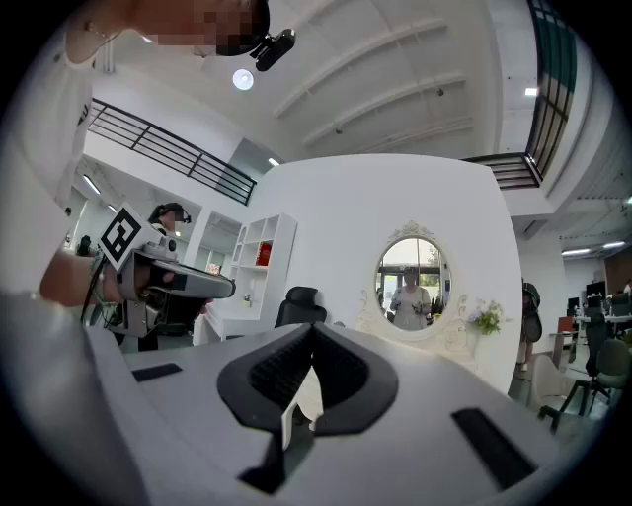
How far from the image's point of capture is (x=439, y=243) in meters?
0.742

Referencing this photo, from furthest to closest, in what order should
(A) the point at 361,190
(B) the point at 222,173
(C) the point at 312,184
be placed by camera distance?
(B) the point at 222,173
(C) the point at 312,184
(A) the point at 361,190

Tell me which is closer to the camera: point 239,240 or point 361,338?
point 361,338

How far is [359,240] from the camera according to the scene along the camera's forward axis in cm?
113.1

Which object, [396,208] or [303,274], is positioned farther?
[303,274]

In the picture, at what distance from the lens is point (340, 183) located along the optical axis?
1513 mm

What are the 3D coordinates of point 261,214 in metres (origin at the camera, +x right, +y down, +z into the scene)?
(-1.035, -0.645, 2.657)

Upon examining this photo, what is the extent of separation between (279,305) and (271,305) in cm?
11.3

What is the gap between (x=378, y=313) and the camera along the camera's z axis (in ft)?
2.753

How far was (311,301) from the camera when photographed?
1.154 meters

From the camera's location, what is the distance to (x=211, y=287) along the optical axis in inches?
5.81

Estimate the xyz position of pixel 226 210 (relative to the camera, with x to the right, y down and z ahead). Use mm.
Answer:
(-2067, -883, 3071)

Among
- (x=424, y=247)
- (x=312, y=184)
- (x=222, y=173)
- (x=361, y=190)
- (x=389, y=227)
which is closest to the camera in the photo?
(x=424, y=247)

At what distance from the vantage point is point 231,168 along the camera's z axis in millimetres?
3322

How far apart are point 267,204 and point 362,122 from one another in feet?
13.340

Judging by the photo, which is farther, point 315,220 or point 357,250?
point 315,220

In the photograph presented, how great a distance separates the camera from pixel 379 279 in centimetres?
93.6

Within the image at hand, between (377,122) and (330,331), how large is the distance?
5606 mm

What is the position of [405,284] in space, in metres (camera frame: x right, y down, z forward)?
(0.554, 0.217, 0.836)

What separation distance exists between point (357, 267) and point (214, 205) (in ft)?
10.914

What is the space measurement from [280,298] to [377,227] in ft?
3.843

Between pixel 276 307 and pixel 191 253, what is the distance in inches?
91.53

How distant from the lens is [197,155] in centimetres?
259.6
